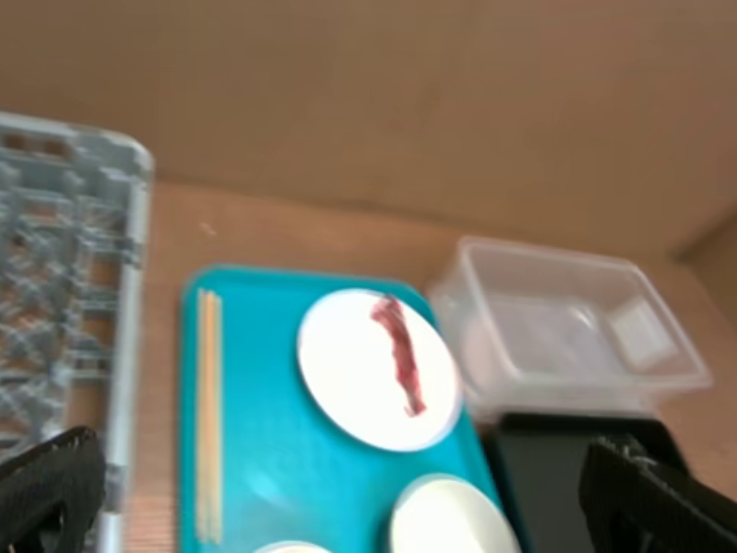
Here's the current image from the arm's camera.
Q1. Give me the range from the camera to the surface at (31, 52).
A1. 46.5 centimetres from the camera.

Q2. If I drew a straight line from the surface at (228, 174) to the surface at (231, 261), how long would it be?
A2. Estimated: 12.9 centimetres.

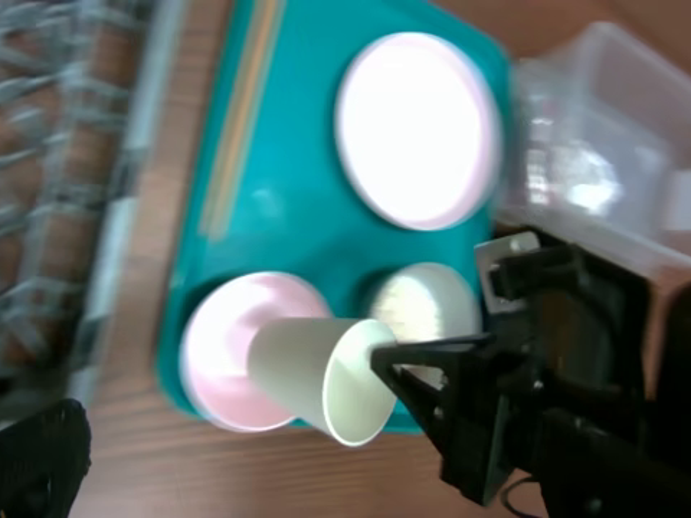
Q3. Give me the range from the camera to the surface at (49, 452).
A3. 7.8 centimetres from the camera.

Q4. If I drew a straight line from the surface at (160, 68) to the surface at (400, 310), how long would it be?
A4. Estimated: 29.7 centimetres.

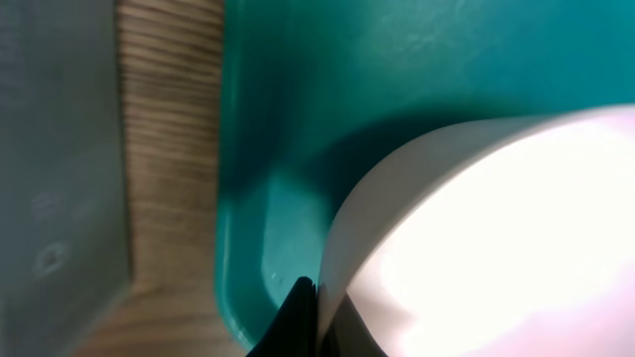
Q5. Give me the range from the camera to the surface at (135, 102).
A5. 11.3 centimetres from the camera.

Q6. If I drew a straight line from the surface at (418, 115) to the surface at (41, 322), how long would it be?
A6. Estimated: 13.2 centimetres.

